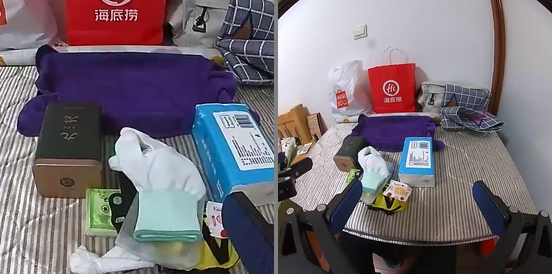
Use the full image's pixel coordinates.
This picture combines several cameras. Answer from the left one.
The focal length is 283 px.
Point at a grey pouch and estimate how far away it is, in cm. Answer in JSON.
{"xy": [197, 15], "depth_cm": 62.1}
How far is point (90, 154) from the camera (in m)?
0.323
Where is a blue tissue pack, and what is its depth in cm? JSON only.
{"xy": [238, 152], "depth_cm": 32.7}
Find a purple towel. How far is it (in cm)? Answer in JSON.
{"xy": [132, 88], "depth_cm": 53.4}
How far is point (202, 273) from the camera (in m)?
0.245
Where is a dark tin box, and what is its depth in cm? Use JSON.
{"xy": [69, 152], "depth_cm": 32.5}
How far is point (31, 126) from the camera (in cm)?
42.6
